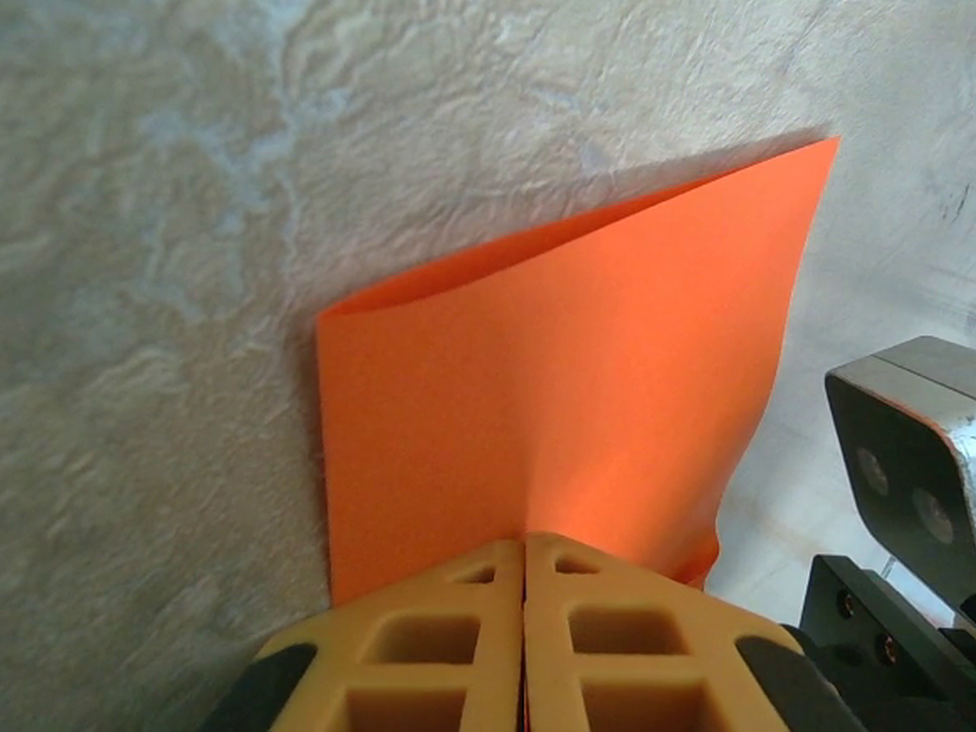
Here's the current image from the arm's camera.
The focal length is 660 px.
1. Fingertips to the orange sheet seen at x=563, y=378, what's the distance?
Measured from the fingertips, the orange sheet seen at x=563, y=378 is 1.2 inches away.
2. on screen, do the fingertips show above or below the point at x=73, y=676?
The fingertips appear above the point at x=73, y=676 in the frame.
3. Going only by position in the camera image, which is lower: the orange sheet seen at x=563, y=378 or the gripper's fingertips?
In the camera image, the gripper's fingertips appear lower than the orange sheet seen at x=563, y=378.
